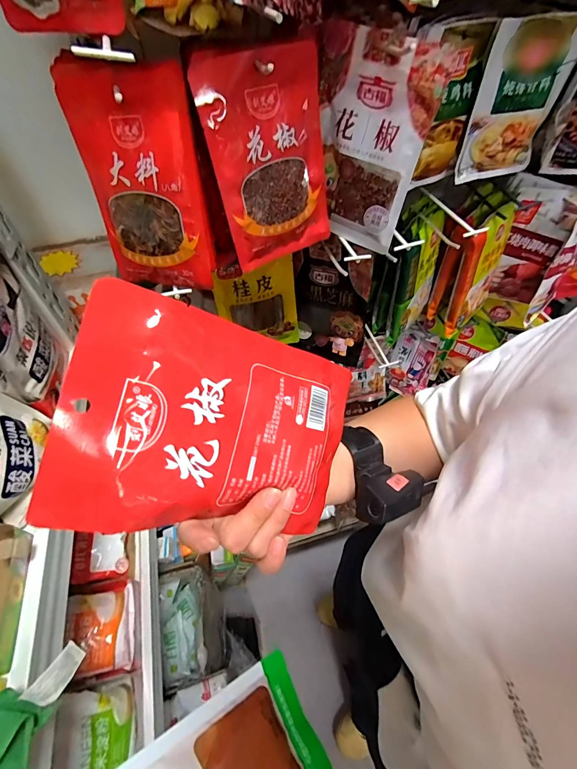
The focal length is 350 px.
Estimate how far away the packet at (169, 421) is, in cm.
23.4
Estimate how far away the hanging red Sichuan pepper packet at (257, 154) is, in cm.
40.9
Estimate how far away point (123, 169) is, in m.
0.371
